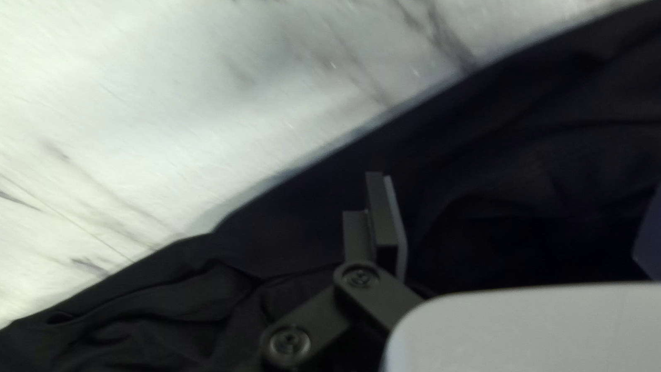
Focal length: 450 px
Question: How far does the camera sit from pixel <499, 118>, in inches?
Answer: Roughly 7.4 in from the viewpoint.

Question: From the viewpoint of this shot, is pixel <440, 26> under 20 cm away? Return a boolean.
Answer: true

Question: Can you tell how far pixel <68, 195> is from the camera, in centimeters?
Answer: It's about 23.9 cm away.

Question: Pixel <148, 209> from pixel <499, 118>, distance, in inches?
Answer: About 7.3 in.

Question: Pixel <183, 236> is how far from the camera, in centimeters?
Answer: Roughly 26.5 cm from the viewpoint.

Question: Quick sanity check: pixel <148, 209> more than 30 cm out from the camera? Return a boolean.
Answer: false

